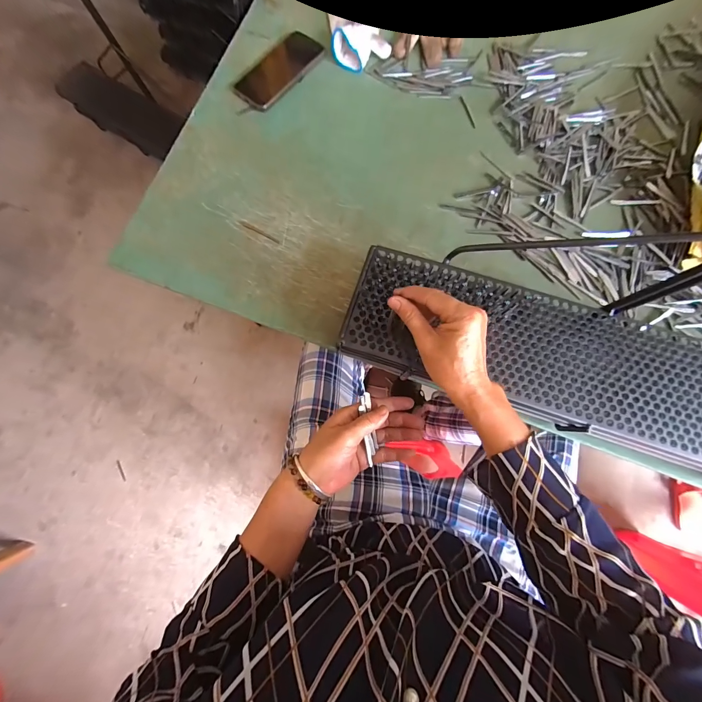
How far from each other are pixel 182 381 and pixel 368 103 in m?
0.94

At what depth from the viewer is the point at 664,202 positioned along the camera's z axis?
500mm

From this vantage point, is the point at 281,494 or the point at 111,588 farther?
the point at 111,588

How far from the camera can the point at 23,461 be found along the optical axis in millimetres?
1061

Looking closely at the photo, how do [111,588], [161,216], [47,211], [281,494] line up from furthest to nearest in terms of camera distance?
[47,211] > [111,588] > [161,216] > [281,494]

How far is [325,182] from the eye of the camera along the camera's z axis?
528 mm

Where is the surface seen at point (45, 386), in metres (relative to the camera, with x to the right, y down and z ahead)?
(-0.989, 0.114, 1.056)

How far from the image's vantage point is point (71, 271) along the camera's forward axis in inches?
47.02

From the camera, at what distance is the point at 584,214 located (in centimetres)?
50.5

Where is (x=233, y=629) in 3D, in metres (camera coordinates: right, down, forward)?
(-0.107, 0.253, 0.296)

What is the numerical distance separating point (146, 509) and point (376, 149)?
1.19 metres

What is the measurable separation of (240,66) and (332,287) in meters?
0.44

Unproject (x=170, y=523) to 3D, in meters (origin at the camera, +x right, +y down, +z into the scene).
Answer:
(-0.549, 0.527, 0.993)

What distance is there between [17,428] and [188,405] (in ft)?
1.77

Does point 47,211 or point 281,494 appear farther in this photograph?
point 47,211

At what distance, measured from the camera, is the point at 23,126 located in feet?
3.90

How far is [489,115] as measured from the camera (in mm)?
541

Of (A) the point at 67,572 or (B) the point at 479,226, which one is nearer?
(B) the point at 479,226

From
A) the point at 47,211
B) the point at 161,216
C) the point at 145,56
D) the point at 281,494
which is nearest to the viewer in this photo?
the point at 281,494

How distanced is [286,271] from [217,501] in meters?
0.85

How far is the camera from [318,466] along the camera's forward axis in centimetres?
32.2

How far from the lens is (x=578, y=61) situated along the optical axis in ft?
1.85

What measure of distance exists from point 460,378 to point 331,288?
0.832 feet
